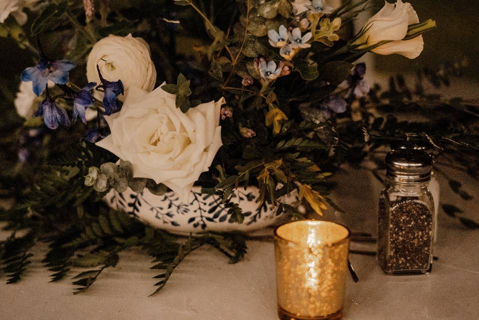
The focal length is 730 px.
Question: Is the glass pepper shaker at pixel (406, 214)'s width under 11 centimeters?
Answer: Yes.

